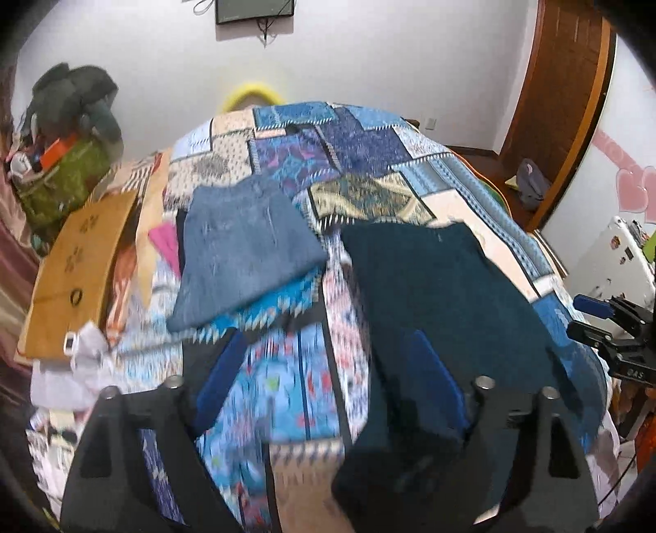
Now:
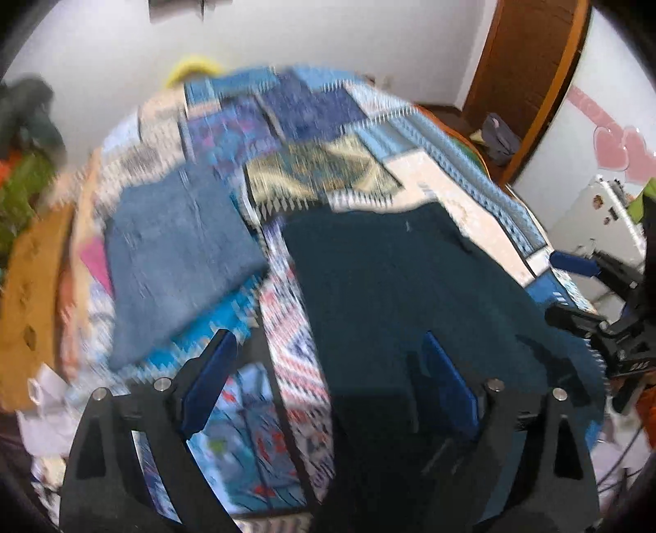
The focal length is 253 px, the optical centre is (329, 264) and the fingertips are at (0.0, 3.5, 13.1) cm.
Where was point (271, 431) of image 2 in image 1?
[320, 372]
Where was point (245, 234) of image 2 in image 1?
[312, 236]
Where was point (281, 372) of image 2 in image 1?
[334, 331]
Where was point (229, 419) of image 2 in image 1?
[286, 362]
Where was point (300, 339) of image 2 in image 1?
[350, 312]
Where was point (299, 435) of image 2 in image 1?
[343, 376]
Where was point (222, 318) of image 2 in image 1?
[289, 294]
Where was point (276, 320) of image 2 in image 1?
[333, 297]
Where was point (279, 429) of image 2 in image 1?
[327, 370]
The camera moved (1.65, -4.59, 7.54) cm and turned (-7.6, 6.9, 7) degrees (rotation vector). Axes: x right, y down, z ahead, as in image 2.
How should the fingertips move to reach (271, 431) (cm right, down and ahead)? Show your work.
In image 1: (320, 372)
Lens distortion: too large to triangulate
Depth by eye ≈ 14.4 cm
Right of the camera ≈ -4.0 cm
Down from the camera ≈ 11.6 cm
Offset = (right, down, depth) - fingertips = (-4.0, 11.6, 14.4) - (0.0, 3.5, 13.1) = (-4.0, 8.1, 1.3) cm
Between the fingers? no
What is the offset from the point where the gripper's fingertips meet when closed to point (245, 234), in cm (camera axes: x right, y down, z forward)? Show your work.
In image 1: (312, 236)
Lens distortion: too large to triangulate
Depth by eye ≈ 24.8 cm
Right of the camera ≈ -8.6 cm
Down from the camera ≈ -3.1 cm
Offset = (right, down, depth) - fingertips = (-8.6, -3.1, 24.8) - (0.0, 3.5, 13.1) = (-8.6, -6.6, 11.7) cm
Between the fingers? no
